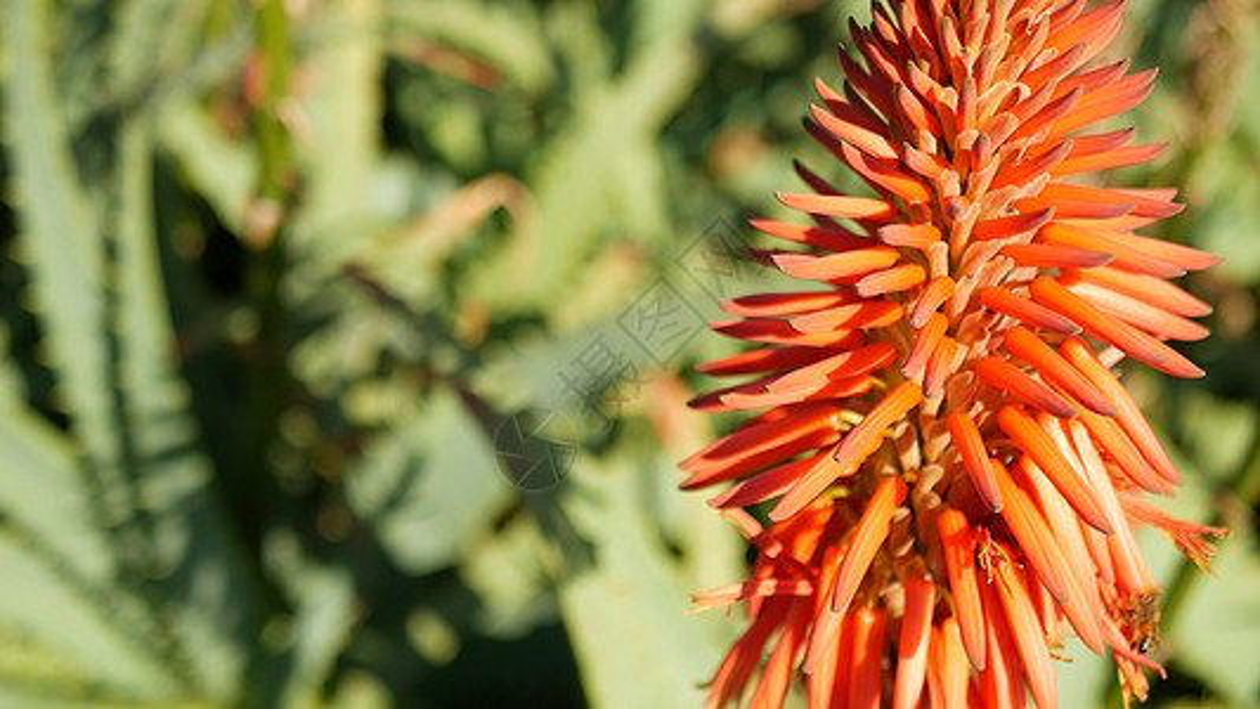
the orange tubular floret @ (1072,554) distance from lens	0.271 m.
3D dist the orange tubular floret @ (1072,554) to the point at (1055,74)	0.076 m.
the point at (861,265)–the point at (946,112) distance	0.028 m.
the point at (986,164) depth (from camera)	0.274 m.
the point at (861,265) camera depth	0.280 m.
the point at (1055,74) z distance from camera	0.274 m.
